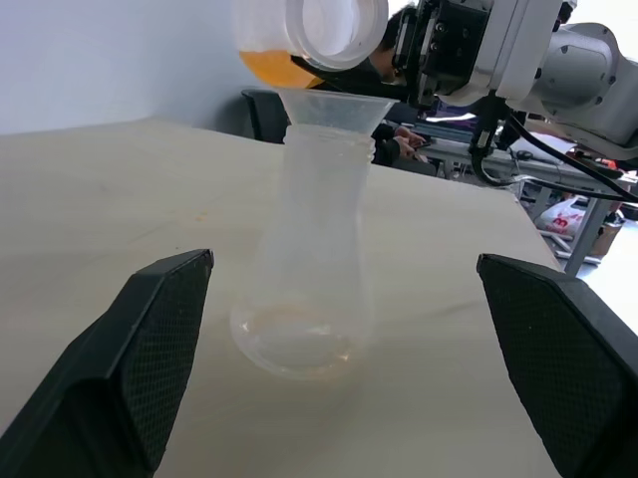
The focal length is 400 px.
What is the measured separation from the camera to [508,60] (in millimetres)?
202

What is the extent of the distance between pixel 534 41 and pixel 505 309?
173 millimetres

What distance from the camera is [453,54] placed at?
20.8cm

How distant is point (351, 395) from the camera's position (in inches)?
8.26

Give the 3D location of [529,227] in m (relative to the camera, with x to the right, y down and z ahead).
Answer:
(0.300, -0.017, 0.554)

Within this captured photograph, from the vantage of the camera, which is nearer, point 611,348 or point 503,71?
point 611,348

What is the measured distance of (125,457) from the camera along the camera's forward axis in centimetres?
6.2

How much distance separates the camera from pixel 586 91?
0.238 metres

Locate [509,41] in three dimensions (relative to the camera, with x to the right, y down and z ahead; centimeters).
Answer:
(9.8, -10.1, 19.8)

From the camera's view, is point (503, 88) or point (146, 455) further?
point (503, 88)

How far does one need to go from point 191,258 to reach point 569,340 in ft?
0.251

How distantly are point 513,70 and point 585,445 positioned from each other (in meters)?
0.196

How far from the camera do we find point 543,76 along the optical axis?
0.764 ft

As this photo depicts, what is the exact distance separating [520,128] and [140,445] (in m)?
0.297

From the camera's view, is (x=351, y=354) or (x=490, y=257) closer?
(x=490, y=257)

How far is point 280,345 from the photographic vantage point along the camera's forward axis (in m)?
0.233

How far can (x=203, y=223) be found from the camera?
1.292 ft

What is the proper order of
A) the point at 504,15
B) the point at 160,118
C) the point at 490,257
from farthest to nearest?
the point at 160,118
the point at 504,15
the point at 490,257

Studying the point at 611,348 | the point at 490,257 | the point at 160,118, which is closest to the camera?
the point at 611,348

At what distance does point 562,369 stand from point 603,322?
11mm

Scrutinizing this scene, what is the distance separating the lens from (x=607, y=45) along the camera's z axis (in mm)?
235

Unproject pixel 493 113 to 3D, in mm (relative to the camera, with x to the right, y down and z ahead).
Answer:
(113, -82, 251)
